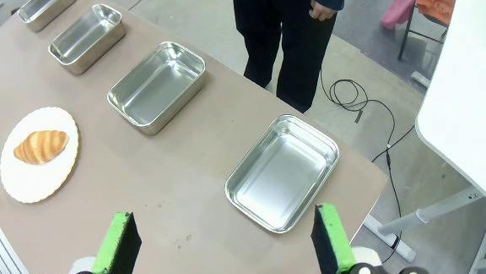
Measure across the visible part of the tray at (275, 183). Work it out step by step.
True size ≈ 13.7 cm
Opposite edges: (251, 149), (314, 196)
Size in the image = √((314 - 251)² + (196 - 149)²) = 79 px
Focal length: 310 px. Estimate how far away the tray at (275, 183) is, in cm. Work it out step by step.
Distance from the camera = focal length × true size / size in the image = 310 × 13.7 / 79 = 53.8 cm
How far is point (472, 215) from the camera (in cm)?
123.7
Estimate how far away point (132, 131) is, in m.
0.59
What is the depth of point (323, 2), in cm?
73.6
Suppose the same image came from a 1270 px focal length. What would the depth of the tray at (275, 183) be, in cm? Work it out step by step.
Distance from the camera = focal length × true size / size in the image = 1270 × 13.7 / 79 = 220.2 cm
